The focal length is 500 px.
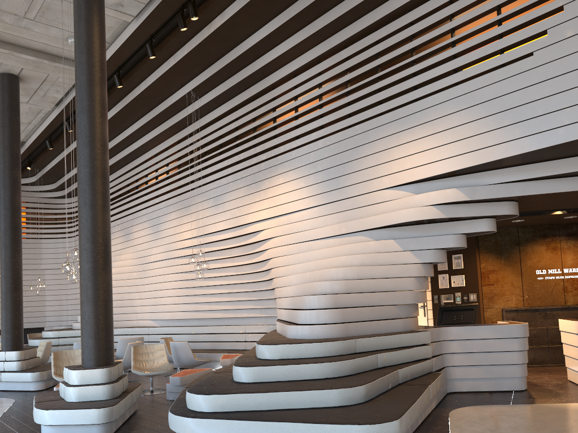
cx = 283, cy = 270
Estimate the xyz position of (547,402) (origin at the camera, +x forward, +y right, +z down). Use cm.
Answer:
(603, 320, 161)

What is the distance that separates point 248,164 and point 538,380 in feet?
20.0

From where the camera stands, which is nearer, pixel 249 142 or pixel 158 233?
pixel 249 142

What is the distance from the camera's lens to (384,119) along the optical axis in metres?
6.96

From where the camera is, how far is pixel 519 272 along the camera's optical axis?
8941mm

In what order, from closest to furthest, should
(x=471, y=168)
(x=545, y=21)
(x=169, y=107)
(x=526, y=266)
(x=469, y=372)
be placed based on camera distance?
(x=545, y=21) < (x=471, y=168) < (x=469, y=372) < (x=526, y=266) < (x=169, y=107)

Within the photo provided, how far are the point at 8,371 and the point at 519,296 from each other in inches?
367

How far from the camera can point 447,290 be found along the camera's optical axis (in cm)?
942

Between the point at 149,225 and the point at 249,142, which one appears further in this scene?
the point at 149,225

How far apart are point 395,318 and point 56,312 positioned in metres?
13.9

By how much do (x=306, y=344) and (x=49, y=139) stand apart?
11015mm

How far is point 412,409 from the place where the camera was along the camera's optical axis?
456cm

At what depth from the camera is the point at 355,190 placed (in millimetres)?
7353

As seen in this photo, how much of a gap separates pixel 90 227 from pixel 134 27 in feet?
13.6

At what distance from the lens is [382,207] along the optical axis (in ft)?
22.9

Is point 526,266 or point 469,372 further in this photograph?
point 526,266

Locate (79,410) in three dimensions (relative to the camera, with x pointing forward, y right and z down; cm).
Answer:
(525, -214, 148)

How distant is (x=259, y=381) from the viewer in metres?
5.08

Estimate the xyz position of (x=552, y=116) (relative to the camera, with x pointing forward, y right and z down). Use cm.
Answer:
(526, 285, -162)

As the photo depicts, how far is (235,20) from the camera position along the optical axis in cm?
773

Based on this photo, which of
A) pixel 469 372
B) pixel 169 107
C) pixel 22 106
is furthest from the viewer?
pixel 22 106

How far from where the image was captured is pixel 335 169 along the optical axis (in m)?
7.67

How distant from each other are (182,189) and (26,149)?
5.69 meters
